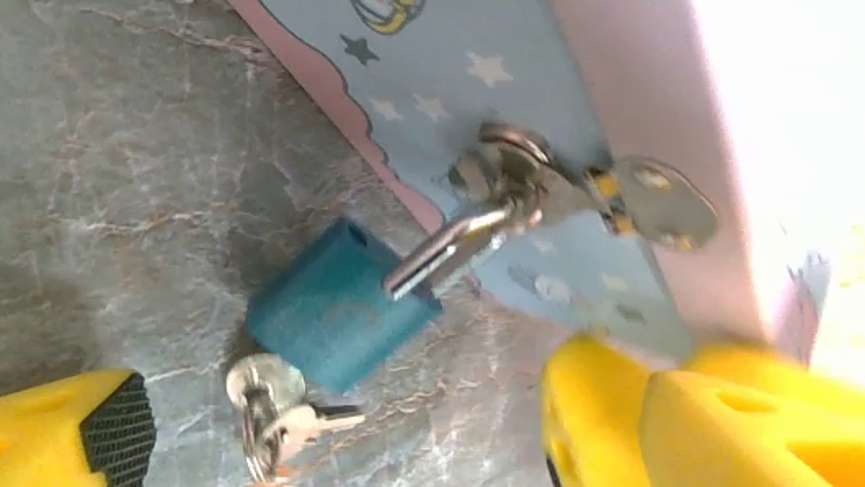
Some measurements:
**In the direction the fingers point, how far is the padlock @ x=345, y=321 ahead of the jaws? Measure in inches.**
About 0.7in

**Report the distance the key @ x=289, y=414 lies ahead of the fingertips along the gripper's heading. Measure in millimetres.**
About 24mm

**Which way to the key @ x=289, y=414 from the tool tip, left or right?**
Left

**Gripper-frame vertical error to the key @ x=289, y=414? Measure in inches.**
Down by 1.1in

